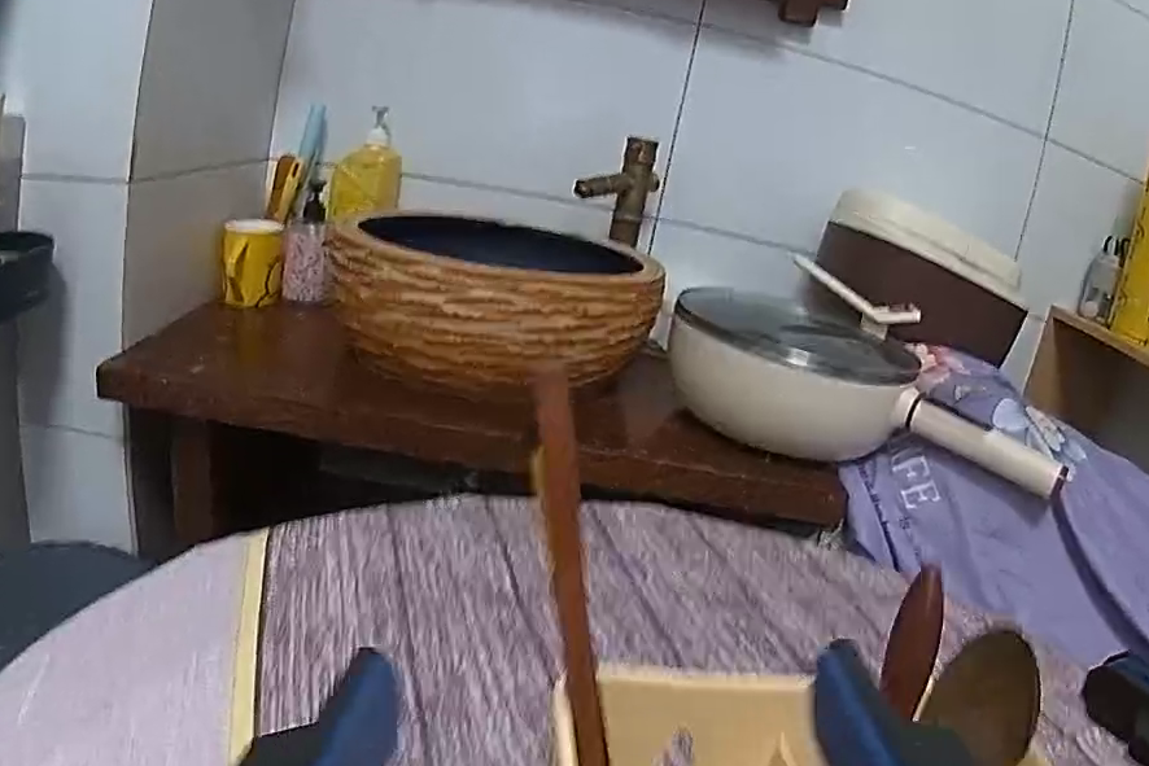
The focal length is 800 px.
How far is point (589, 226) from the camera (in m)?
1.14
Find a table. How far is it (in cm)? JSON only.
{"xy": [416, 615], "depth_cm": 45.6}
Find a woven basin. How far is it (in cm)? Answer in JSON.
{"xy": [494, 310], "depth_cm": 73.9}
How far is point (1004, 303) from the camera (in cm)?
96.0
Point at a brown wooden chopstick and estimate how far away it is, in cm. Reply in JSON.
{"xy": [572, 602], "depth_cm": 18.7}
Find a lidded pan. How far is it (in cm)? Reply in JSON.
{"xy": [793, 381], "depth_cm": 75.7}
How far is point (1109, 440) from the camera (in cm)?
119.3
